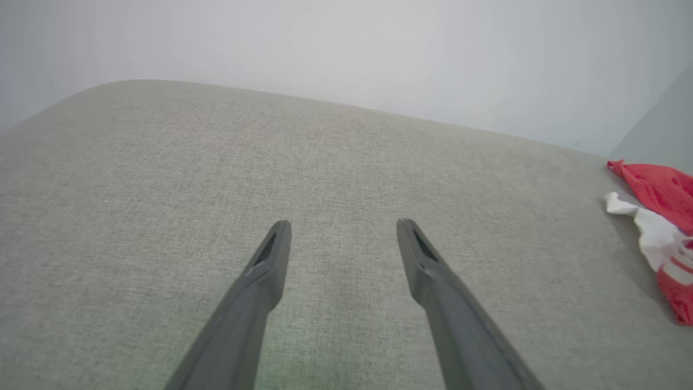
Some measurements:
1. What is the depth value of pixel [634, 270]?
20.1 centimetres.
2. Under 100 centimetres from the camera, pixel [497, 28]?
Yes.
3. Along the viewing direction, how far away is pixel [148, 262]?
15.1 centimetres.
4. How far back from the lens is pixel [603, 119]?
57.2 centimetres.
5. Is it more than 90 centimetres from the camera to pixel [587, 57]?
No.
